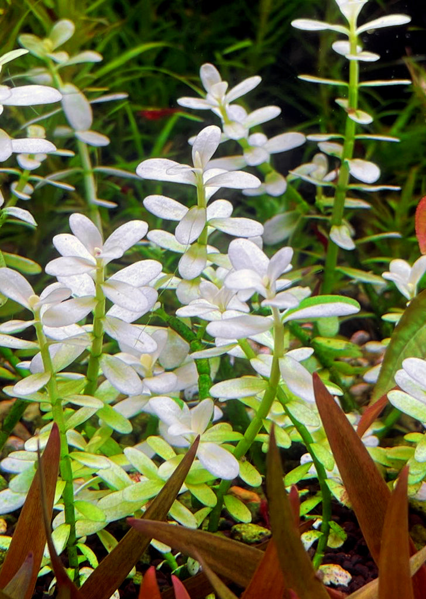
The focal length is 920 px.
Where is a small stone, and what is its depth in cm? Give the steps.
Position in the image: (249, 533)
Opposite edges: (230, 532), (270, 534)
Size in pixels = sqrt((270 - 230)^2 + (534 - 532)^2) = 40 px
Actual size ≈ 1.0 cm
Depth = focal length * actual size / size in pixels = 920 * 1.0 / 40 = 23.0 cm
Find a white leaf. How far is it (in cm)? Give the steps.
Position in the image: (239, 326)
Opposite edges: (206, 330), (271, 323)
Size in pixels = sqrt((271 - 206)^2 + (330 - 323)^2) = 65 px
Actual size ≈ 1.3 cm
Depth = focal length * actual size / size in pixels = 920 * 1.3 / 65 = 18.4 cm
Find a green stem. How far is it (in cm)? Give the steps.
Position in the image: (343, 166)
Opposite edges: (329, 293), (355, 24)
Size in pixels = sqrt((355 - 329)^2 + (293 - 24)^2) = 270 px
Actual size ≈ 8.7 cm
Depth = focal length * actual size / size in pixels = 920 * 8.7 / 270 = 29.6 cm
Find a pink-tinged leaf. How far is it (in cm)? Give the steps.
Position in the image: (354, 468)
Opposite edges: (315, 373), (378, 560)
Size in pixels = sqrt((378 - 315)^2 + (560 - 373)^2) = 197 px
Actual size ≈ 3.8 cm
Depth = focal length * actual size / size in pixels = 920 * 3.8 / 197 = 17.7 cm
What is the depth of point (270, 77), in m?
0.387
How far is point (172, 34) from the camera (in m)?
0.396
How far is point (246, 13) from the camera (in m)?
0.392
